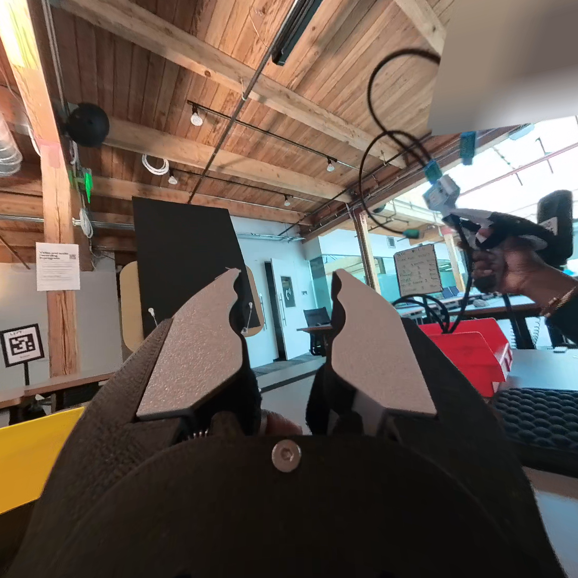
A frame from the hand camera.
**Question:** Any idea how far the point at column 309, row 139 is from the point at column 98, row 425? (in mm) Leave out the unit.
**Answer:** 4219

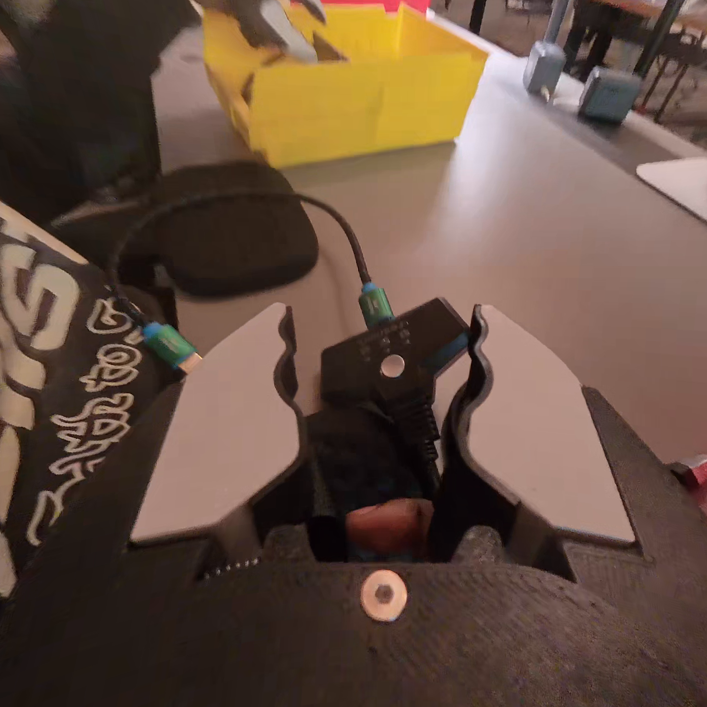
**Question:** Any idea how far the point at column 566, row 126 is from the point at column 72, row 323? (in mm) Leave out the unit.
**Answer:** 683

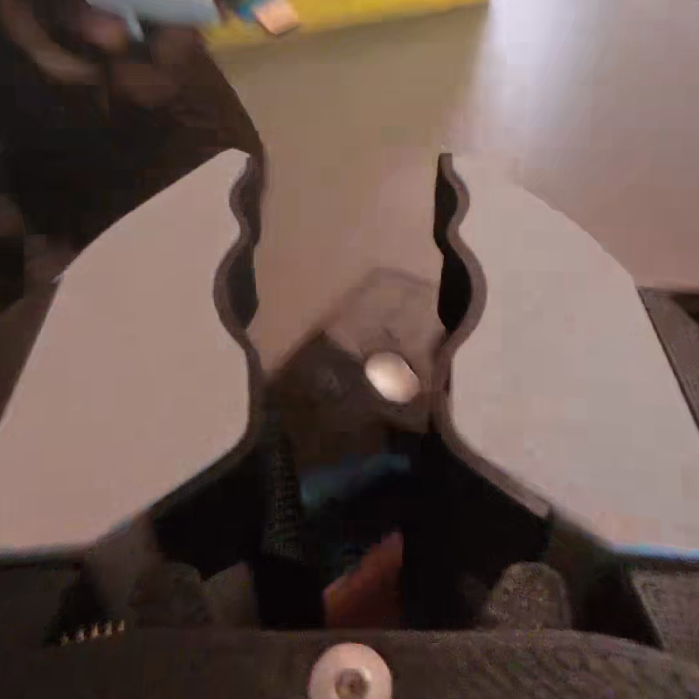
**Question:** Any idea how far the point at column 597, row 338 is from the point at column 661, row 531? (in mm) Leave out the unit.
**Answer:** 25

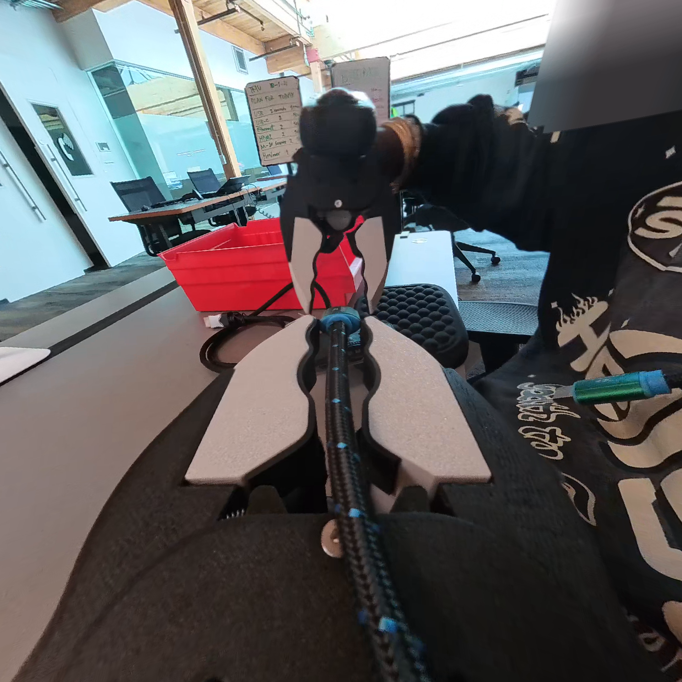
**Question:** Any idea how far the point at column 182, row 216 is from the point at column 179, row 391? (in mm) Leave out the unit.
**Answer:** 2482

